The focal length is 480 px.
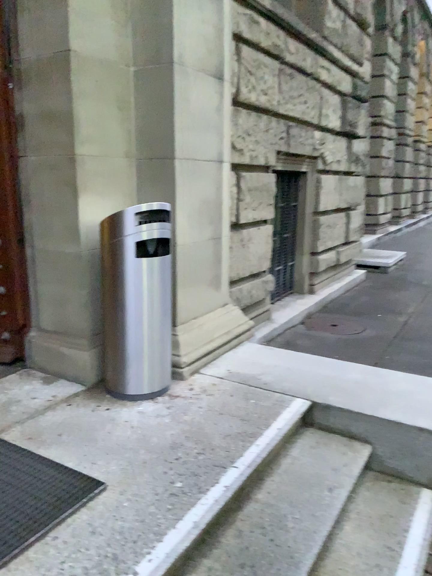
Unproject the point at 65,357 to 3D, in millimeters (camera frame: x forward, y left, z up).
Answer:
(2773, 868, -441)

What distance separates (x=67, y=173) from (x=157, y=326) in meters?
0.96

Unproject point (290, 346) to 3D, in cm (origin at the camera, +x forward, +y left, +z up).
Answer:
(459, -72, -62)

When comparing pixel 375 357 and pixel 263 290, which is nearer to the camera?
pixel 375 357

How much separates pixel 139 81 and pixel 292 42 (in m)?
2.77

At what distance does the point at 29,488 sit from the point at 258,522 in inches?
35.2

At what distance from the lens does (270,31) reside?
14.5 feet

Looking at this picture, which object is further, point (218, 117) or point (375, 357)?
point (375, 357)

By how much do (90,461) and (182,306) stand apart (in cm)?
115

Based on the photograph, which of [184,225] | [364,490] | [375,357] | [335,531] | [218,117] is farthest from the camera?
[375,357]

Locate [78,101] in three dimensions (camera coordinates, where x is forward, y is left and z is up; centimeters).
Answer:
(248, 71, 94)

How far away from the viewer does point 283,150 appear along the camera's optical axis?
188 inches

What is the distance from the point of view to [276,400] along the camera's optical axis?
2617 millimetres

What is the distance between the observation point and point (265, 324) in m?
4.99

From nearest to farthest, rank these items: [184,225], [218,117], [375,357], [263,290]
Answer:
[184,225] < [218,117] < [375,357] < [263,290]

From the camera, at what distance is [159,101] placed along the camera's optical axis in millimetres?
2773

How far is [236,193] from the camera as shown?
407 cm

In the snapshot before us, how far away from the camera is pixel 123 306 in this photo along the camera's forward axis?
2449mm

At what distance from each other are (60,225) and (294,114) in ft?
10.3

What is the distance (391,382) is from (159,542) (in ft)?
5.68

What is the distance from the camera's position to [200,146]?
2949 mm

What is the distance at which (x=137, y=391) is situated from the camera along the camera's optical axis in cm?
256

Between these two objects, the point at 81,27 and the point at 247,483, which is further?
the point at 81,27
